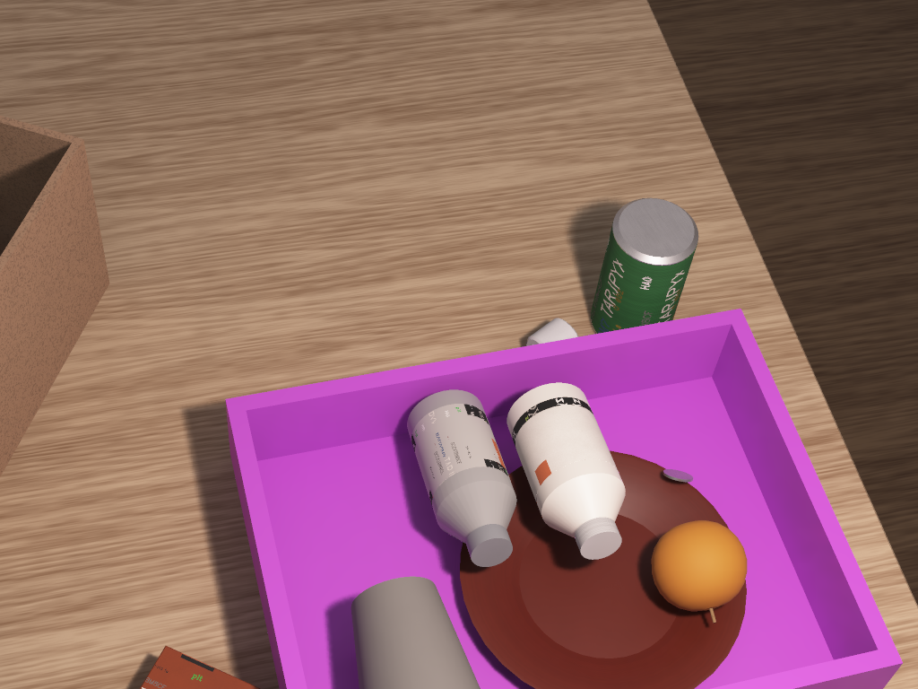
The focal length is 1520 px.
Operator: i need the depth for the can at column 644, row 266
A rough figure will do.
Robot: ~1.14 m.
Operator: What's the distance to the coin at column 678, row 475 from the camera position? A rough figure will do.
Robot: ~1.13 m.
Operator: Where along the depth axis is the plate at column 599, row 602, counting from the camera? A rough figure will do.
Robot: ~1.09 m.
Operator: i need the depth for point column 733, row 339
A rough figure will do.
Robot: ~1.16 m.
Operator: distance the can at column 644, row 266 and the bottle at column 464, row 473
A rough figure will do.
Robot: ~0.22 m.
Operator: Camera distance of the bottle at column 464, row 473? A rough figure will do.
Robot: ~1.06 m.
